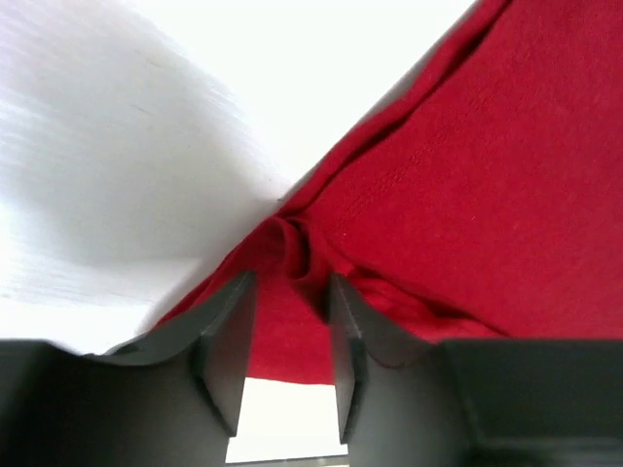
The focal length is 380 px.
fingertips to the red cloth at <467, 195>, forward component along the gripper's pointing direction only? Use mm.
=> 39 mm
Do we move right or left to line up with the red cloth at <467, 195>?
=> right
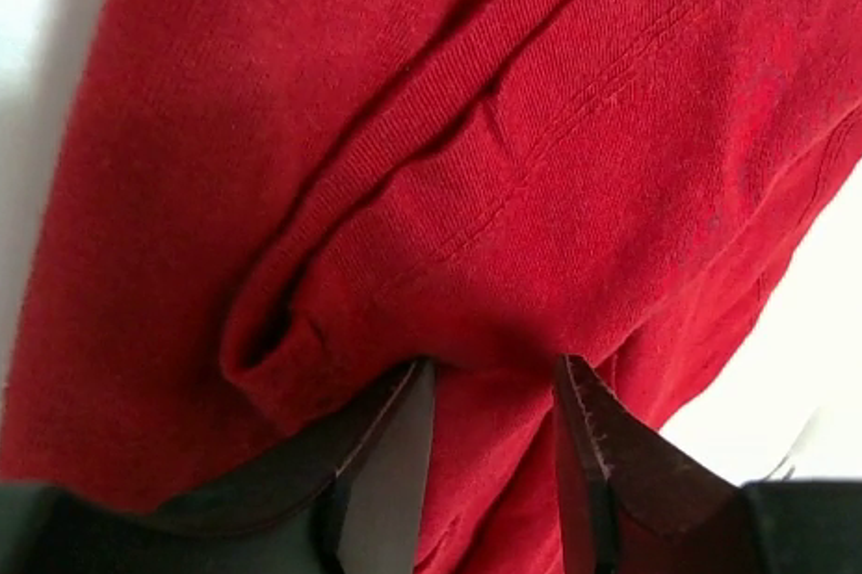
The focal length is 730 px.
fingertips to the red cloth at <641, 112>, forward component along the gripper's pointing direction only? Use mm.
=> 37 mm
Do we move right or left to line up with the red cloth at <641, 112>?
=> right
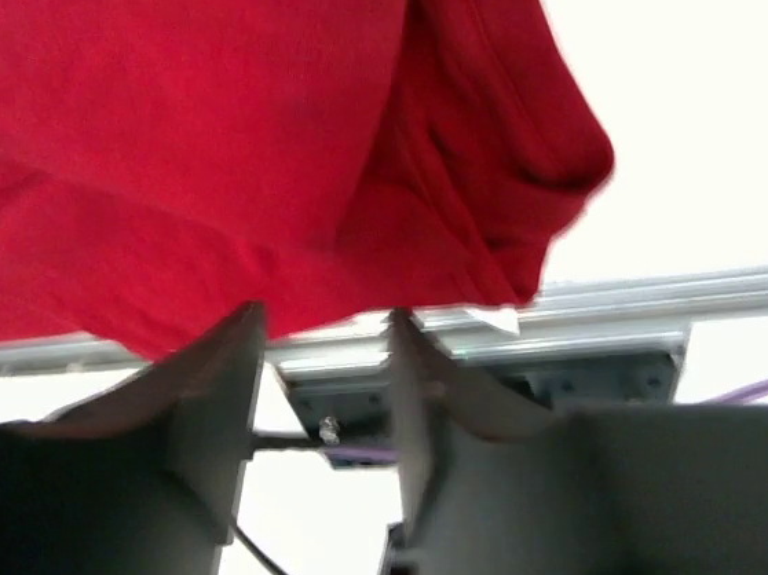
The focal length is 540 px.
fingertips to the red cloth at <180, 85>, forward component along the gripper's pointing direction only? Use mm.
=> 68 mm
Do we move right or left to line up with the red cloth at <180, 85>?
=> left
